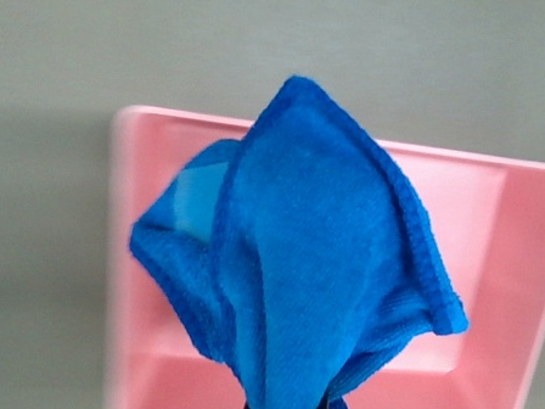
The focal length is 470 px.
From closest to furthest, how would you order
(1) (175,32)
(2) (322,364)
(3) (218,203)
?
1. (2) (322,364)
2. (3) (218,203)
3. (1) (175,32)

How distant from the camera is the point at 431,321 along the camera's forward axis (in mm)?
170

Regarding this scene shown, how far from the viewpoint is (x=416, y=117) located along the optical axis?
399mm

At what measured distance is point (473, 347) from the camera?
0.430 m

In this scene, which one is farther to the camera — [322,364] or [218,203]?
[218,203]

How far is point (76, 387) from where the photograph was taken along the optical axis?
446mm

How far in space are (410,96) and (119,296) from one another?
276 millimetres

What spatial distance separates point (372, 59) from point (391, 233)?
0.861ft

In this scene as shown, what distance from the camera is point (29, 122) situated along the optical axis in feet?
1.284

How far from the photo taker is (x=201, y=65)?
0.385 m

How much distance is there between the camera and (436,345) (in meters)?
0.449

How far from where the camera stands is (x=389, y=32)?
0.383m

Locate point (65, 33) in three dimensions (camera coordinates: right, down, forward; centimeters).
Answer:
(-15.4, -12.7, 37.7)

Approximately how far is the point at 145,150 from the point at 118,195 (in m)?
0.084

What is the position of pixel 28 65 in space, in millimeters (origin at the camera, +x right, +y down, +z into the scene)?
(-183, -104, 382)

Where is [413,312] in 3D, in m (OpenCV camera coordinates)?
(0.052, 0.040, 0.168)

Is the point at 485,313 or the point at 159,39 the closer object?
the point at 159,39

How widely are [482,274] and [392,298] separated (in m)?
0.309

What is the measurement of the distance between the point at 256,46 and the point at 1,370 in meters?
0.364

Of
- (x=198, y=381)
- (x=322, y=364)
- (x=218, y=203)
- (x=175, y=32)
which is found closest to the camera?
(x=322, y=364)

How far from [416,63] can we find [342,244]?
28.3 centimetres

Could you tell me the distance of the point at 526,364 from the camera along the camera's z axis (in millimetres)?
357
